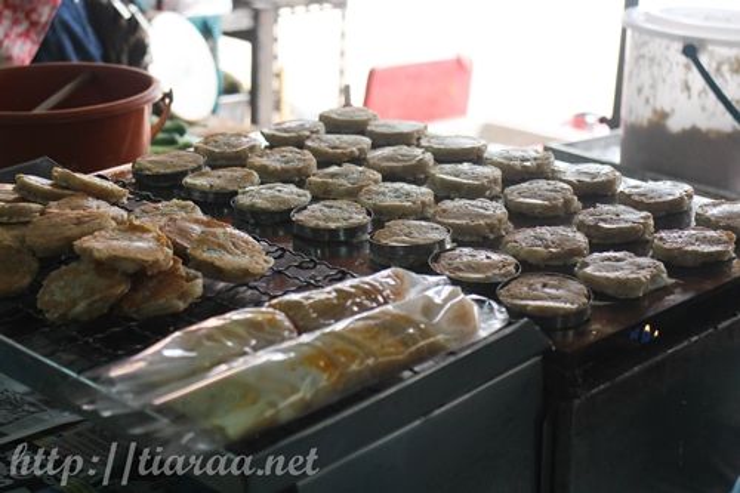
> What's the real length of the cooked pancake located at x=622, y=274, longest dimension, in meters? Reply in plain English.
The physical length of the cooked pancake located at x=622, y=274 comes to roughly 0.09 meters.
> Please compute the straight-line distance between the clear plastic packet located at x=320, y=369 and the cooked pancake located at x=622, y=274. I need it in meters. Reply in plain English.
The 3D distance between the clear plastic packet located at x=320, y=369 and the cooked pancake located at x=622, y=274 comes to 0.39 meters.
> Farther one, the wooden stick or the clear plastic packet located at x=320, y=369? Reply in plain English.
Of the wooden stick and the clear plastic packet located at x=320, y=369, the more remote from the camera is the wooden stick.
